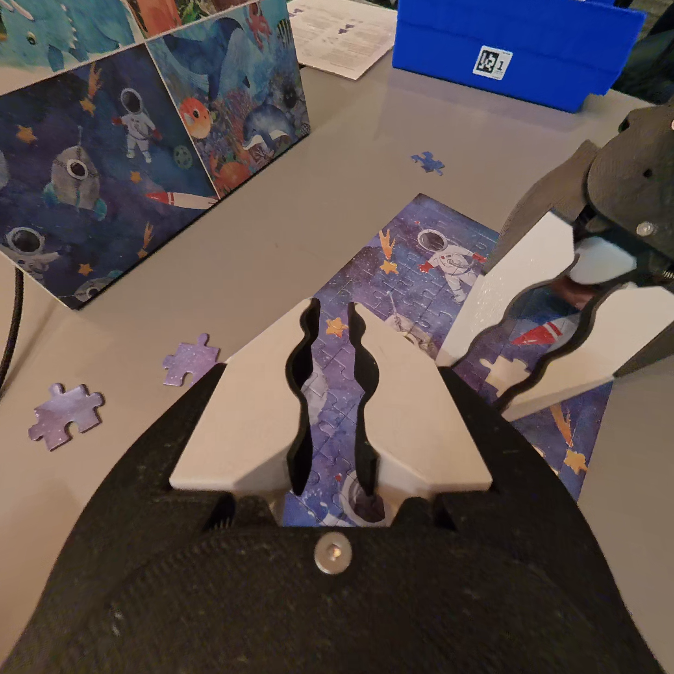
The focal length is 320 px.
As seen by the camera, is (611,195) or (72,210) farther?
(72,210)

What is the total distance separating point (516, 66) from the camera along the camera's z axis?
0.408 metres

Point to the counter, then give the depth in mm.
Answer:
[288, 224], 284 mm

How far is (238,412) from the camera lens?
0.262 feet

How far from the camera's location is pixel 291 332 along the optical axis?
0.364 ft

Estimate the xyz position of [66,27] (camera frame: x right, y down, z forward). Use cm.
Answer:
(-15.0, -17.1, 17.7)

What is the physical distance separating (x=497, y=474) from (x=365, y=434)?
29 millimetres

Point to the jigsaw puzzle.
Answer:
(411, 286)

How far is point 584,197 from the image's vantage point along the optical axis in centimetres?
14.4

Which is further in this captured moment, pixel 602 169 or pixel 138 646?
pixel 602 169

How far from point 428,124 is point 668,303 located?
354 mm

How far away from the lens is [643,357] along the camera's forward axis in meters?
0.138

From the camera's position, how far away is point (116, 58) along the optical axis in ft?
0.650

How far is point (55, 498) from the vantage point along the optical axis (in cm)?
16.9

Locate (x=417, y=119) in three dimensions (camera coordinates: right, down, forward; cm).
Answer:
(10.0, -26.9, 39.2)

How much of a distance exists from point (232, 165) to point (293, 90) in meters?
0.109

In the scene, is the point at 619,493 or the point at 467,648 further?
the point at 619,493

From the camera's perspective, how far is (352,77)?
427 mm

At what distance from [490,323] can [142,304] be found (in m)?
0.231

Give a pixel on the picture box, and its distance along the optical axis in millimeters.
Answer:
(84,163), 200 millimeters
